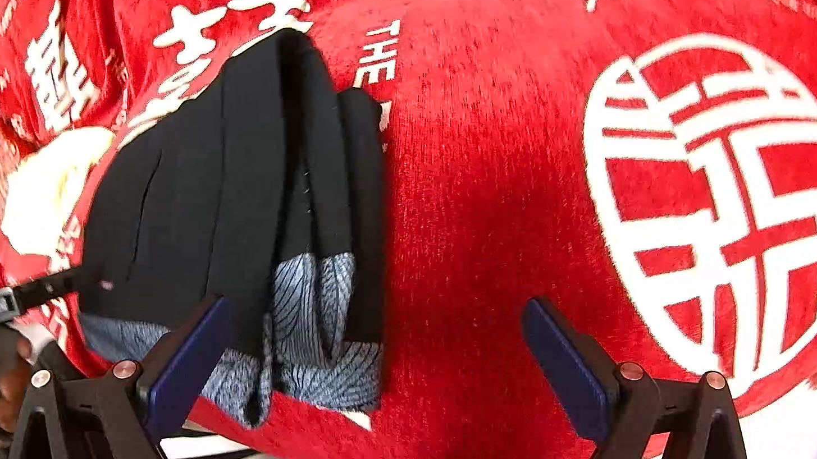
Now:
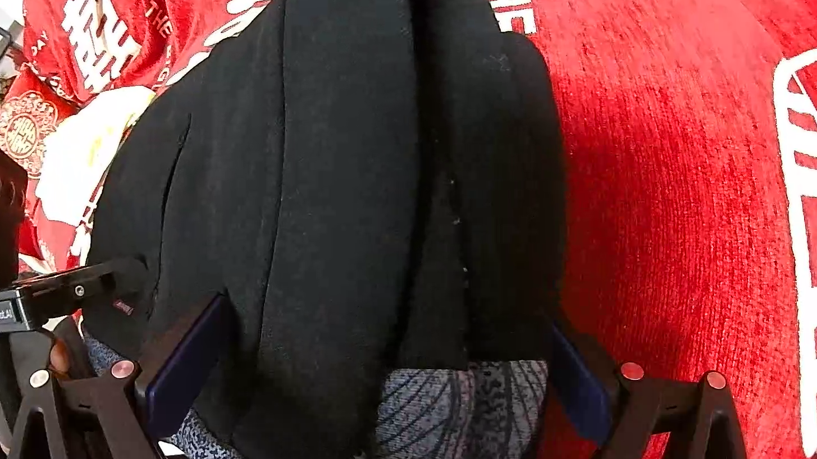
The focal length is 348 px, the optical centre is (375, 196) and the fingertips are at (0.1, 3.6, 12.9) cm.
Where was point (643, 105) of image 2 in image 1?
[457, 117]
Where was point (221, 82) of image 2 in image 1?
[182, 138]
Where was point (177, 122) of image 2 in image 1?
[149, 160]
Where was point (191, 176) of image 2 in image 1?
[159, 204]
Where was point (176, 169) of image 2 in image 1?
[146, 198]
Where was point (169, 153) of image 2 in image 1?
[142, 184]
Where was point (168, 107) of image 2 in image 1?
[140, 150]
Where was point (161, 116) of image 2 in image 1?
[135, 156]
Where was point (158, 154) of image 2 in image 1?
[134, 184]
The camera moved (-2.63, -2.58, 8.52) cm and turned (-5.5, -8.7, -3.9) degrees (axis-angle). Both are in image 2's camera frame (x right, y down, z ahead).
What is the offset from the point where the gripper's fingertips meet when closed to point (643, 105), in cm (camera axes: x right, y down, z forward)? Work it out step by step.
In image 1: (457, 117)
Lens distortion: too large to triangulate
Depth ≈ 11.0 cm
Right of the camera ≈ 11.2 cm
Down from the camera ≈ -3.8 cm
From the fingertips = (right, down, depth) − fingertips = (11.2, -3.8, 11.0) − (0.1, 3.6, 12.9) = (11.1, -7.4, -1.9) cm
If I closed now, would that point be between the fingertips? no
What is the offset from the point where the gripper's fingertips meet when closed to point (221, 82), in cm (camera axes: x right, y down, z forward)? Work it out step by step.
In image 1: (182, 138)
Lens distortion: too large to triangulate
Depth ≈ 12.6 cm
Right of the camera ≈ -6.3 cm
Down from the camera ≈ -4.6 cm
From the fingertips = (right, down, depth) − fingertips = (-6.3, -4.6, 12.6) − (0.1, 3.6, 12.9) = (-6.4, -8.2, -0.3) cm
If I closed now, would that point be between the fingertips? no
